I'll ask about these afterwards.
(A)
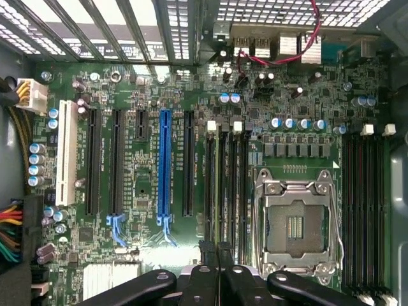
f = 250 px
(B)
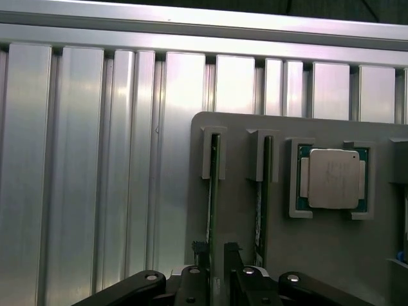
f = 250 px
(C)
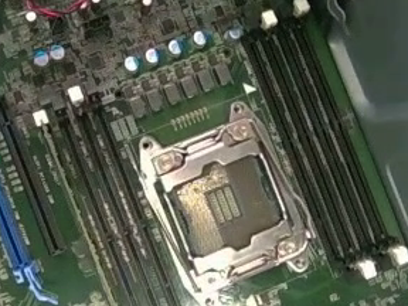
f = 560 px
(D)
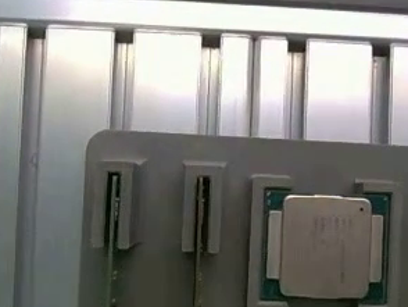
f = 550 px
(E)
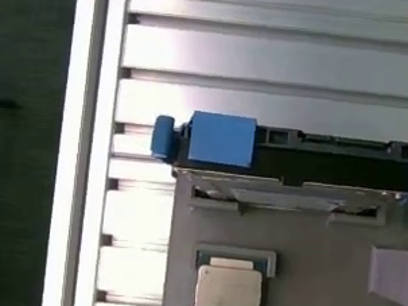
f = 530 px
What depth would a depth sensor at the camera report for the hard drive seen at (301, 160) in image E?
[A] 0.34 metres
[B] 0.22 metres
[B]
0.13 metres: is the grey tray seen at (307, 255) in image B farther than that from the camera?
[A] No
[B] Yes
[B]
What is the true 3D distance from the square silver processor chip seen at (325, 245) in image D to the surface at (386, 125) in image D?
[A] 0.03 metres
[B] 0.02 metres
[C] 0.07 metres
[C]
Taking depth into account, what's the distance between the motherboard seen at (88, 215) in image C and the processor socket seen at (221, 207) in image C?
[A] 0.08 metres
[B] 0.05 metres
[A]
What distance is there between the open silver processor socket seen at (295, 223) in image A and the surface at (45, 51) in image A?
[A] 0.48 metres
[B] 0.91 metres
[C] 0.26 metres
[C]
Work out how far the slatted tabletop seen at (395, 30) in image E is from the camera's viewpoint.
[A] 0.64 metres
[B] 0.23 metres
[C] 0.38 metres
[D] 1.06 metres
[C]
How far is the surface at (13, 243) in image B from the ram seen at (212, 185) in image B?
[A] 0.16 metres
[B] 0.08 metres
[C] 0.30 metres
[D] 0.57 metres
[A]
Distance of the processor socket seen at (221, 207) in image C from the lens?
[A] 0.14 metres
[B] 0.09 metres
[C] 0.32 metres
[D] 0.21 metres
[C]
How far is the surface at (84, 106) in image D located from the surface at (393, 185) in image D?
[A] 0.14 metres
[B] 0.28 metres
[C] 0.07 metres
[A]
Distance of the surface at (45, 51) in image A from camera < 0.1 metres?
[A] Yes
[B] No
[B]
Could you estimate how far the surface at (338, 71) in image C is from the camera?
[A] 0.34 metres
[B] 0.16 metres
[A]
